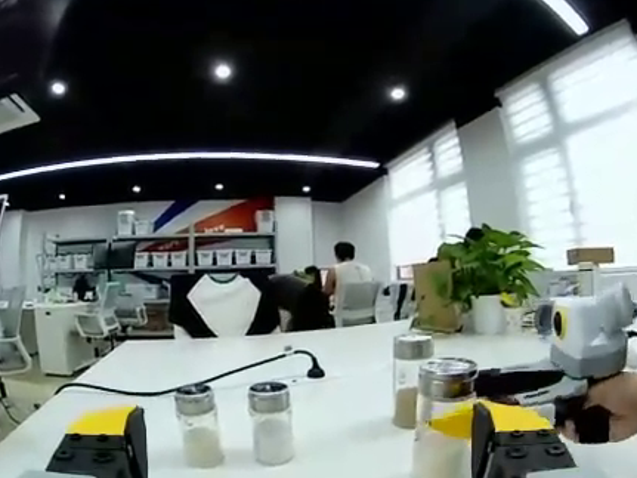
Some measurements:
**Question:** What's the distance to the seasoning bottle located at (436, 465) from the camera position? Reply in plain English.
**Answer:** From the lens, the seasoning bottle located at (436, 465) is about 20 centimetres away.

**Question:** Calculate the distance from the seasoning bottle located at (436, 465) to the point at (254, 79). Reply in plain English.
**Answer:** The segment joining the seasoning bottle located at (436, 465) and the point at (254, 79) has a length of 320 centimetres.

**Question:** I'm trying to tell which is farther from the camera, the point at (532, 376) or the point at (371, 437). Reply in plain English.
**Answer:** Depth comparison of the point at (532, 376) and the point at (371, 437): the farther is the point at (371, 437).

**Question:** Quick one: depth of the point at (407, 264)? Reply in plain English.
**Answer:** The distance from the camera to the point at (407, 264) is 410 centimetres.

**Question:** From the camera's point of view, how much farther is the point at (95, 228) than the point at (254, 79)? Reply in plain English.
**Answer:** The depth of the point at (95, 228) minus the depth of the point at (254, 79) comes out to 183 centimetres.

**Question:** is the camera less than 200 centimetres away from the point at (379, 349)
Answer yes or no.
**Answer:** Yes.

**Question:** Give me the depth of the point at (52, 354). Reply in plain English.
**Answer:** Seen from the camera, the point at (52, 354) lies at a depth of 215 centimetres.

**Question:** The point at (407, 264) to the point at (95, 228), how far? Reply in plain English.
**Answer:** The point at (95, 228) lies at a distance from the point at (407, 264) of about 530 centimetres.

